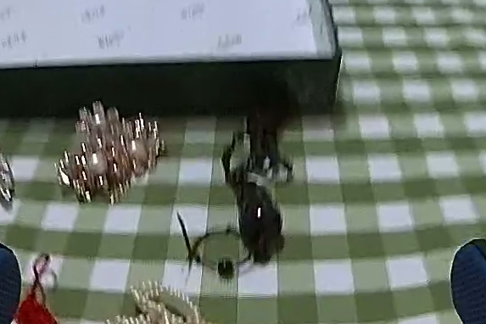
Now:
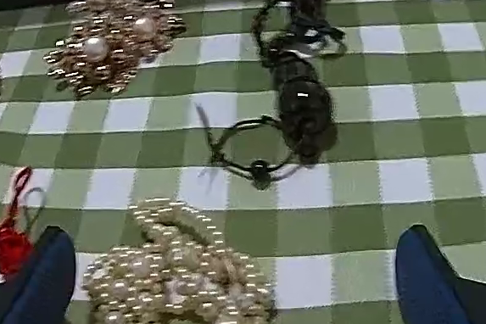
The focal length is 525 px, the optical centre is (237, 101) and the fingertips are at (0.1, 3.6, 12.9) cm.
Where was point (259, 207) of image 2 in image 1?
[224, 293]
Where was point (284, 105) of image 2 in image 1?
[245, 216]
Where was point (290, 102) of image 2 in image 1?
[250, 212]
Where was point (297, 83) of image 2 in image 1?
[255, 199]
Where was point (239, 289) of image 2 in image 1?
out of view
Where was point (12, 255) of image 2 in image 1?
[36, 320]
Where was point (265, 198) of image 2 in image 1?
[228, 287]
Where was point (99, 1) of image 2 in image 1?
[100, 125]
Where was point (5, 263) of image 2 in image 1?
out of view
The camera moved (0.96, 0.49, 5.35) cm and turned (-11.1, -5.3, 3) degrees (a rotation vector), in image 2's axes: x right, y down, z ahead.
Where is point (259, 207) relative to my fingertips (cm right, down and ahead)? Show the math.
Same point in image 1: (224, 293)
Lens distortion: too large to triangulate
Depth ≈ 14.4 cm
Right of the camera = (x − centre x) × depth / focal length = (259 − 237) × 14.4 / 525 = 0.6 cm
Down from the camera = (y − centre y) × depth / focal length = (207 − 101) × 14.4 / 525 = 2.9 cm
From the fingertips = (right, down, depth) − fingertips = (0.6, 2.9, 14.4) − (0.1, 3.6, 12.9) = (0.5, -0.7, 1.5) cm
Would closing now pinch that exact spot? no
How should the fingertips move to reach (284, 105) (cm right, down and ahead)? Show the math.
Same point in image 1: (245, 216)
Lens distortion: small
Corrected for the turn = (245, 216) rotated by (11.1, 5.3, -3) degrees = (296, 111)
Shift in x = 296 − 284 = 12 px
Pixels from centre = 296 − 237 = 59 px
Depth = (focal length × move right − pixels from centre × move ahead) / shift = (525 × 0.96 − 59 × 5.35) / 12 = (504 − 315.65) / 12 = 188.35 / 12 = 15.7 cm
Right of the camera = (x − centre x) × depth / focal length = (284 − 237) × 15.7 / 525 = 1.4 cm
Down from the camera = (y − centre y) × depth / focal length = (105 − 101) × 15.7 / 525 = 0.1 cm
From the fingertips = (right, down, depth) − fingertips = (1.4, 0.1, 15.7) − (0.1, 3.6, 12.9) = (1.3, -3.5, 2.8) cm
Would closing now pinch that exact spot? no
